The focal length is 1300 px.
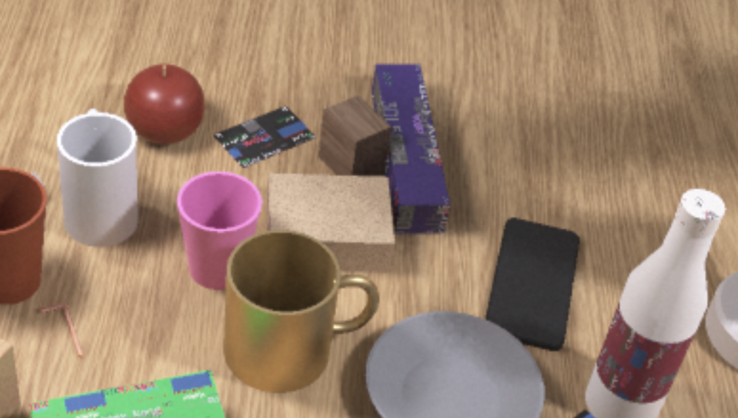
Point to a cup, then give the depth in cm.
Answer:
[10, 252], 102.5 cm

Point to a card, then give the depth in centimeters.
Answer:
(264, 136), 125.9 centimeters

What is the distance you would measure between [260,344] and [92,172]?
20.9cm

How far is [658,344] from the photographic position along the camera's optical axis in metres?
0.98

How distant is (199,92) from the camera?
1211mm

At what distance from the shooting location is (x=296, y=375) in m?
1.04

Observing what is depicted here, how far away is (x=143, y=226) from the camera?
3.804ft

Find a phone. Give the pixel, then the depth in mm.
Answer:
(534, 283), 1152 mm

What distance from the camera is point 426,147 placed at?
3.986 feet

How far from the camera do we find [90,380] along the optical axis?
1035mm

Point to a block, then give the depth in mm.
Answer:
(353, 138), 1180 mm

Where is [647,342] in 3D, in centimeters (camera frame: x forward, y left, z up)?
(98.2, -20.7, -9.9)

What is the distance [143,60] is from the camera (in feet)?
4.34

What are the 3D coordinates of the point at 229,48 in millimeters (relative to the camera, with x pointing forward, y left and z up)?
(1349, 145, 167)

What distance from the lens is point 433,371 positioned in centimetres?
107.6
